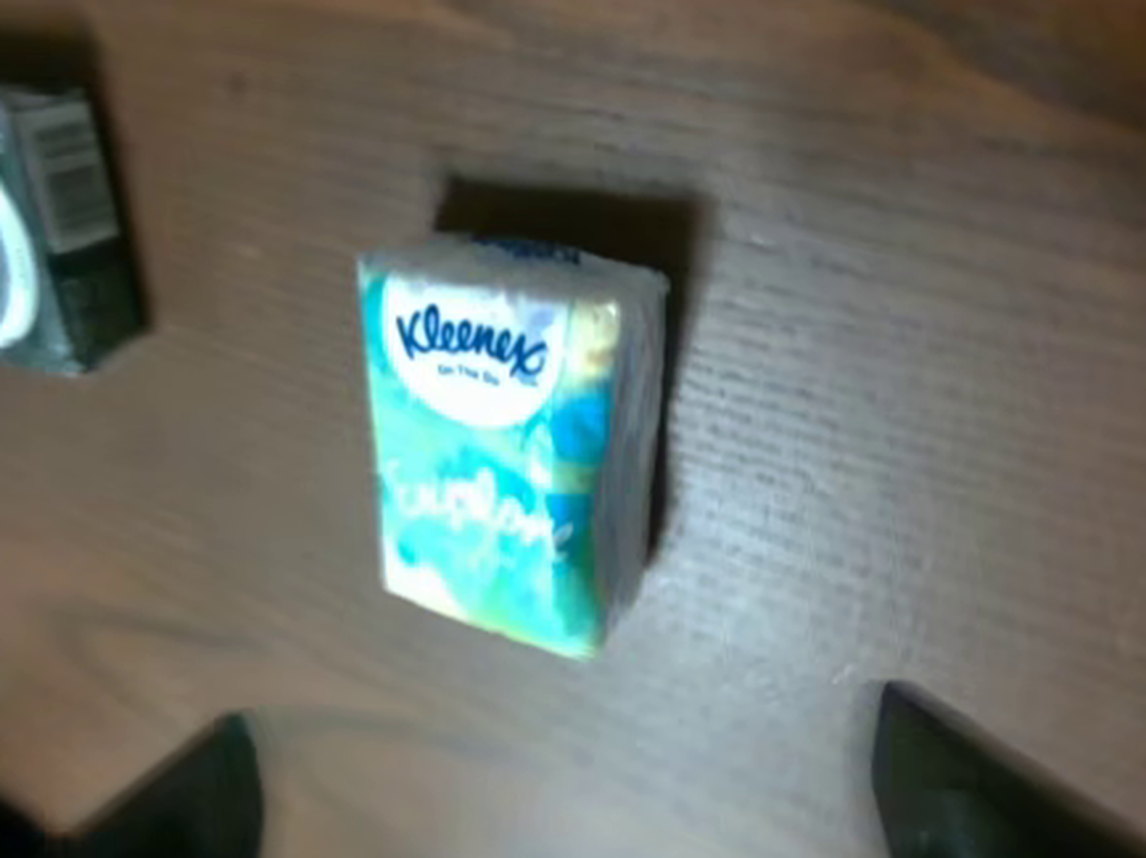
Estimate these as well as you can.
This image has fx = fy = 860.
| the small barcode @ (72,186) aperture needed | 0.015 m |
| camera depth of the small barcode @ (72,186) | 0.191 m |
| the small barcode @ (72,186) actual length | 0.029 m |
